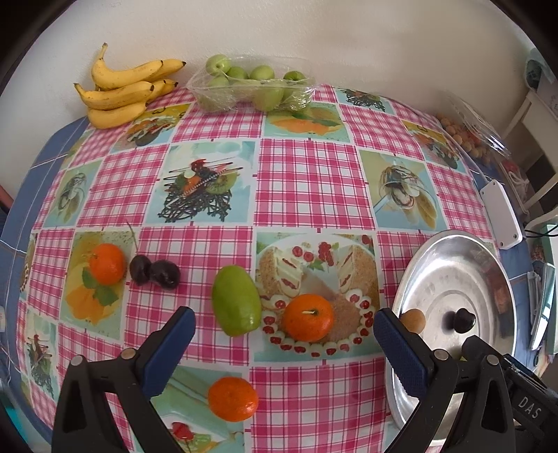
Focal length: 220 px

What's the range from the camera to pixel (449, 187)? 24.5 cm.
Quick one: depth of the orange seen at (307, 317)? 14.2 cm.
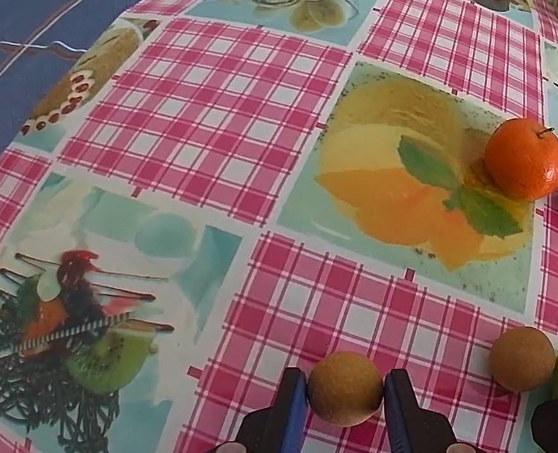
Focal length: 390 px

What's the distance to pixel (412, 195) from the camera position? 16.4 cm.
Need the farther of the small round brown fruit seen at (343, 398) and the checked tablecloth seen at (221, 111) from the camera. The checked tablecloth.
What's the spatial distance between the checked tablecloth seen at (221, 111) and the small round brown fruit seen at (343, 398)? 14.5 cm.
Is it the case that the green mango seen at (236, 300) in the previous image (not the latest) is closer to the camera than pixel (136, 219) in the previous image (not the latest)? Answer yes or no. Yes.
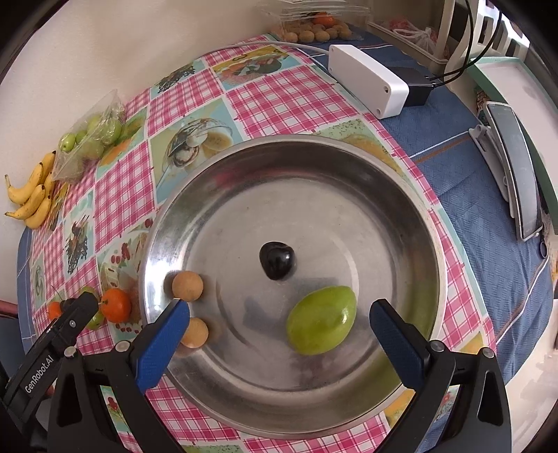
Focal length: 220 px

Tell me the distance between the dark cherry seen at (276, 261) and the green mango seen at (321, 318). 4.9 cm.
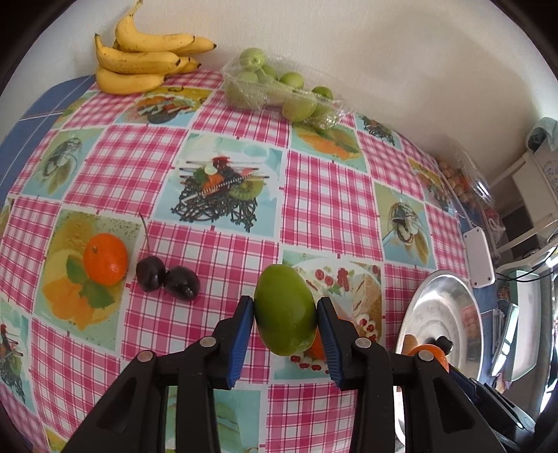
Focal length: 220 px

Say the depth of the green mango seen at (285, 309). 11.0 cm.
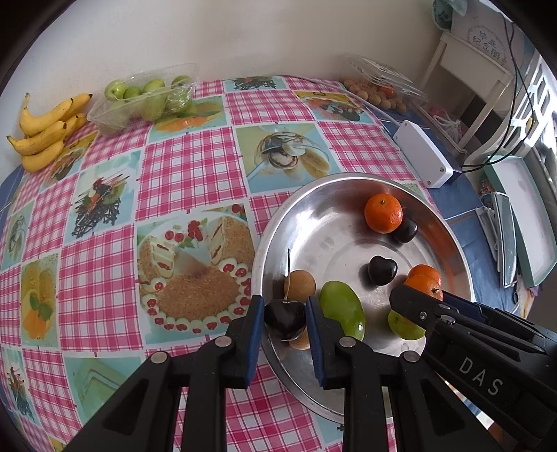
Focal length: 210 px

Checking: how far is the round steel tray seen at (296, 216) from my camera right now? 18.0 cm.
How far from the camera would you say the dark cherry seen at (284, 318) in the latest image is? 11.4 cm.
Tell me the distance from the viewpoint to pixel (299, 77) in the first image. 26.5 cm.
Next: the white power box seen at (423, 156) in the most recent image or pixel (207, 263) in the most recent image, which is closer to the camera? Pixel (207, 263) in the most recent image.
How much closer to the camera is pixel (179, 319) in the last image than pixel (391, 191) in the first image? 7.4 cm.
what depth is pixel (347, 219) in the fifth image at 21.2 cm.
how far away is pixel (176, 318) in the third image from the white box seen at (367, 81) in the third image 26.3 cm.
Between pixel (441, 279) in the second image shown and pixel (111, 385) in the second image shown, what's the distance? 13.7 cm.
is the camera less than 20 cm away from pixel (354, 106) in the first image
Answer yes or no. No.
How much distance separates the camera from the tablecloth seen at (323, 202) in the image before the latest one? 22.9 cm.
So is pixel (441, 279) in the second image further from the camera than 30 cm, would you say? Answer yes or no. No.
